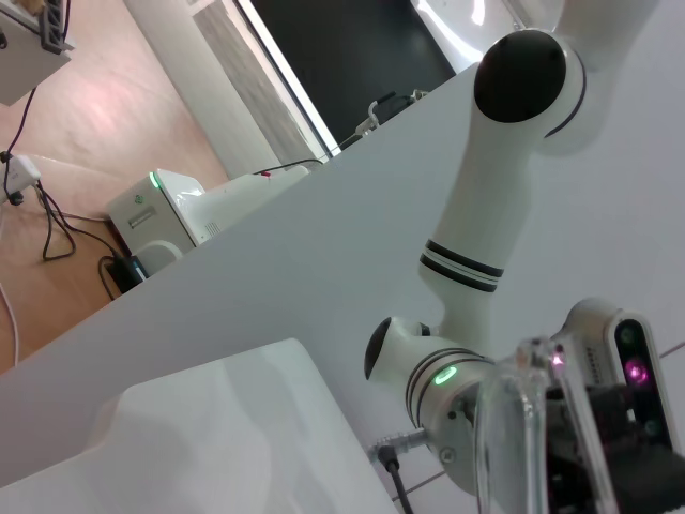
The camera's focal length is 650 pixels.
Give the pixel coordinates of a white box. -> (162, 209)
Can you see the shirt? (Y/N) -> N
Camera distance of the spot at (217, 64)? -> Somewhere near 4.61 metres.
